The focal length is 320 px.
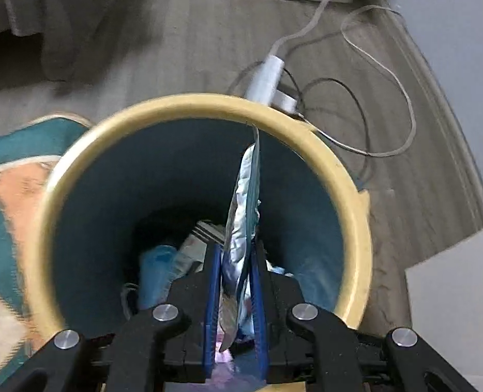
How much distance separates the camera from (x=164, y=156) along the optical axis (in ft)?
0.98

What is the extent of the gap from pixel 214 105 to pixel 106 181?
4.73 inches

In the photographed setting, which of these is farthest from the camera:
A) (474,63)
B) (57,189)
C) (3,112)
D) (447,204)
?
(3,112)

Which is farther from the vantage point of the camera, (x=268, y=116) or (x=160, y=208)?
(x=160, y=208)

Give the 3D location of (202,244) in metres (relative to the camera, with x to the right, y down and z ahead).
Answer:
(-0.047, 0.060, 0.385)

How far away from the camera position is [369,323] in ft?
1.42

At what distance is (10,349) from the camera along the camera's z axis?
19.1 cm

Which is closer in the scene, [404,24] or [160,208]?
[160,208]

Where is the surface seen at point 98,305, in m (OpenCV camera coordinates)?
(-0.140, 0.110, 0.279)

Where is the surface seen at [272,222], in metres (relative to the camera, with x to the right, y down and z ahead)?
(0.035, 0.031, 0.360)

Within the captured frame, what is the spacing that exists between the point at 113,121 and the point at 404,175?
1.662 feet

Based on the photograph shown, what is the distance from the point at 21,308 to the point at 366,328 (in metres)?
0.45

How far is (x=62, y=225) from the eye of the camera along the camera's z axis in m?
0.23

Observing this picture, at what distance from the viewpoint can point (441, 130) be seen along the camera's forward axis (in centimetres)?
54.6

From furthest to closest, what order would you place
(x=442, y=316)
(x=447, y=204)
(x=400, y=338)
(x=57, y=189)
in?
(x=447, y=204), (x=442, y=316), (x=57, y=189), (x=400, y=338)

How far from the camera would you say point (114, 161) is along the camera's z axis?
269 millimetres

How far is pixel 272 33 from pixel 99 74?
42.4 centimetres

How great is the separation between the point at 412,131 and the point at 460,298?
1.265 feet

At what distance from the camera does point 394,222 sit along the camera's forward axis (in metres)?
0.50

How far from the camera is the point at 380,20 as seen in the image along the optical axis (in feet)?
2.31

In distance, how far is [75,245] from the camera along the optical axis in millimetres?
252

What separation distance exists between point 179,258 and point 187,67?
44.8cm

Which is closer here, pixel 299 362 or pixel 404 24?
pixel 299 362
